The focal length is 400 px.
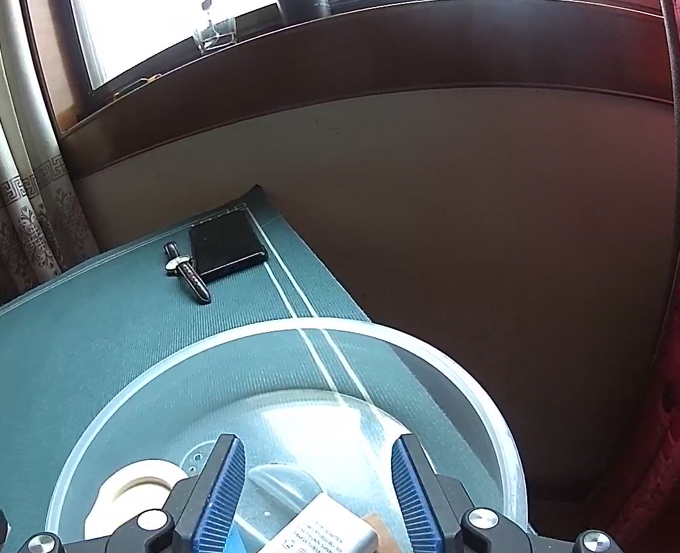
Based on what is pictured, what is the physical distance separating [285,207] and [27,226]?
553mm

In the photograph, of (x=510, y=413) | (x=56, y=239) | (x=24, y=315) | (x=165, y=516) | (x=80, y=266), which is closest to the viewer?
(x=165, y=516)

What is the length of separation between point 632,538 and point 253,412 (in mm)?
483

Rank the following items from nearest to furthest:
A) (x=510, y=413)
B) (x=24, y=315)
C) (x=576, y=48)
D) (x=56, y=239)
(x=576, y=48), (x=24, y=315), (x=510, y=413), (x=56, y=239)

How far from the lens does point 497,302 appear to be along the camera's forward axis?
0.541 m

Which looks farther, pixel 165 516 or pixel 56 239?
pixel 56 239

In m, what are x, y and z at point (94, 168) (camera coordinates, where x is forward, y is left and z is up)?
(0.671, 0.487, 0.239)

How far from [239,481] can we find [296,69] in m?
0.502

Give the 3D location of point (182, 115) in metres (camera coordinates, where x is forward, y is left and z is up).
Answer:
(0.558, 0.243, 0.264)

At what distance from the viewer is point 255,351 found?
24.0cm

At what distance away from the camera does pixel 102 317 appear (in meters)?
0.369

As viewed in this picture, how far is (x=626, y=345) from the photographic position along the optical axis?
1.595ft

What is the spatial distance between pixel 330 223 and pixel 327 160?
9.5cm

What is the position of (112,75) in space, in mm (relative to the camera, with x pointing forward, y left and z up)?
(681, 479, 463)

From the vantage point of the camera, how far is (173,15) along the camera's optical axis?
0.581 metres

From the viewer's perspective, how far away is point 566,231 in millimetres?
457

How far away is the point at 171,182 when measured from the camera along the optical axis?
0.632 metres

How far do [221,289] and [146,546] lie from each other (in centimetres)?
31.6

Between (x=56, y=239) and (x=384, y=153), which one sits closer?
(x=384, y=153)

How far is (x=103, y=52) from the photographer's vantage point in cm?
65.4

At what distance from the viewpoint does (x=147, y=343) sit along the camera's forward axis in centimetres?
30.9

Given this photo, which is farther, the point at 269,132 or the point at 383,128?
the point at 269,132

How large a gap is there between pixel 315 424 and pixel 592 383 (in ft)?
1.806
